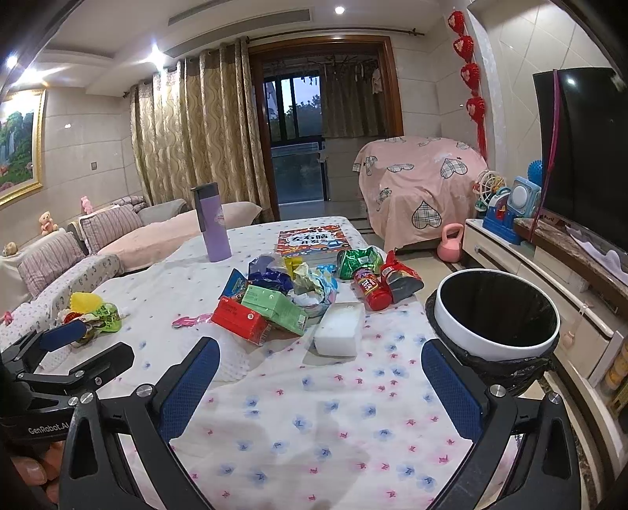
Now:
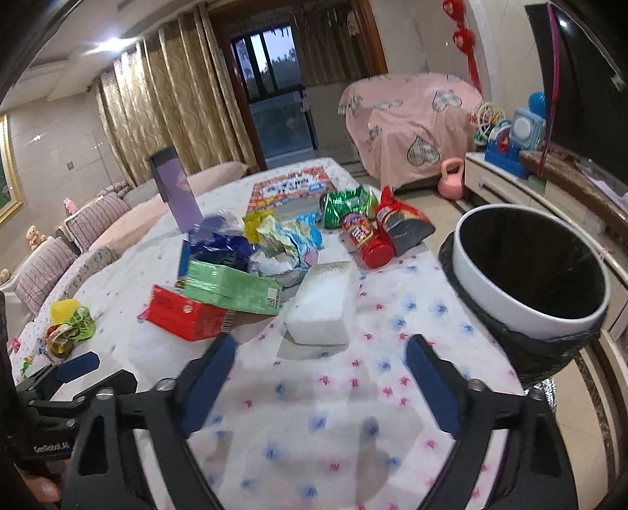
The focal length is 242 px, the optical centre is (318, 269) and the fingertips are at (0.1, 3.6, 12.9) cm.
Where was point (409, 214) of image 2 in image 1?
[406, 273]
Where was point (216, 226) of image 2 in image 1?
[268, 263]
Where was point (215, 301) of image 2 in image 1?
[269, 315]
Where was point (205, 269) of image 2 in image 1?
[263, 292]
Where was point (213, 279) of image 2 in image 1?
[270, 300]
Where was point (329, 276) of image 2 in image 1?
[345, 311]
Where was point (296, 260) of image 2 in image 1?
[322, 297]
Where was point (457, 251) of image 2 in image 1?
[437, 301]
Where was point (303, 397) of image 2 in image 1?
[322, 389]
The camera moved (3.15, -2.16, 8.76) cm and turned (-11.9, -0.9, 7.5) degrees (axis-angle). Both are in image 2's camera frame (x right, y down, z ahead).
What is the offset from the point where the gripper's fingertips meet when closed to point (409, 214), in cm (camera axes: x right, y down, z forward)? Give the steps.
Same point in image 1: (406, 273)
Lens distortion: small
Without the rotation = (406, 273) rotated by (11.9, 0.9, -7.5) degrees = (409, 210)
Shift in y = 210 - 214 = -4 px, too small to triangulate
Depth ≈ 23.4 cm
Right of the camera ≈ 9.4 cm
Down from the camera ≈ -5.7 cm
Offset = (right, down, depth) - fingertips = (9.4, -5.7, 23.4) - (0.1, 3.6, 12.9) = (9.3, -9.3, 10.5) cm
Between the fingers? no
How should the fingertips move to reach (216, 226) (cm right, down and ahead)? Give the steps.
Same point in image 1: (268, 263)
Lens distortion: too large to triangulate
Depth ≈ 20.9 cm
Right of the camera ≈ -9.5 cm
Down from the camera ≈ -4.0 cm
Offset = (right, down, depth) - fingertips = (-9.5, -4.0, 20.9) - (0.1, 3.6, 12.9) = (-9.6, -7.6, 8.0) cm
Between the fingers? no
